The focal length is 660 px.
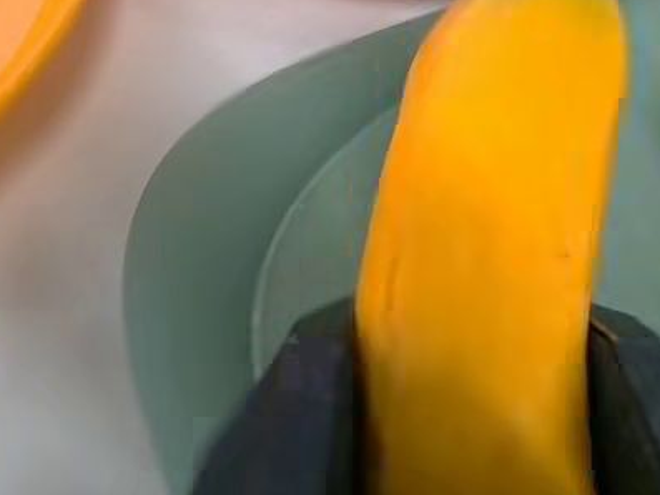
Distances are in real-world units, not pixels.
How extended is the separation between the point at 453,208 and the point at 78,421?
0.240ft

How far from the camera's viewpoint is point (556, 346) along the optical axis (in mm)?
76

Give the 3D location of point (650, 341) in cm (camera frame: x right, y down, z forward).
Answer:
(4.0, 1.2, 7.8)

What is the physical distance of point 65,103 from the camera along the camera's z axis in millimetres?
147

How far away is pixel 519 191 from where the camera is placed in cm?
8.3

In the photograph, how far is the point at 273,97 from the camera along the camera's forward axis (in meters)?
0.150

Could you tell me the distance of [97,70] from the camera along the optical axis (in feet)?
0.499

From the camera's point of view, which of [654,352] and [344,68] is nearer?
[654,352]

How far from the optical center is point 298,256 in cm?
13.0

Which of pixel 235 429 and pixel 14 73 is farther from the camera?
pixel 14 73

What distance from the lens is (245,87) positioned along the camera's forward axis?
0.498 feet

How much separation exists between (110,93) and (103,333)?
5.6 cm

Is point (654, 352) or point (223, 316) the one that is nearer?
point (654, 352)

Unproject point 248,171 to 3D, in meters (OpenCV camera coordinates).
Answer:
(-0.016, -0.015, 0.139)

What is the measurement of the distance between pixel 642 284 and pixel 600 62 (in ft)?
0.186

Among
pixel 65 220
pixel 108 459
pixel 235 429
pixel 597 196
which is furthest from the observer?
pixel 65 220

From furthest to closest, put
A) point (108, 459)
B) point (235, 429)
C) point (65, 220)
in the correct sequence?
point (65, 220) > point (108, 459) > point (235, 429)

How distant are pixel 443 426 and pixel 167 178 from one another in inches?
3.37

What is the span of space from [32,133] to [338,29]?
0.239 ft

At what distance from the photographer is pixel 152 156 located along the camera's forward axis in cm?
14.0

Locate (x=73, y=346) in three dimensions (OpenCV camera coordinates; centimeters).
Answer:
(-4.5, 1.8, 12.0)

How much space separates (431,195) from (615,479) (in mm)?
41

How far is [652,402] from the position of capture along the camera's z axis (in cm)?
6.7
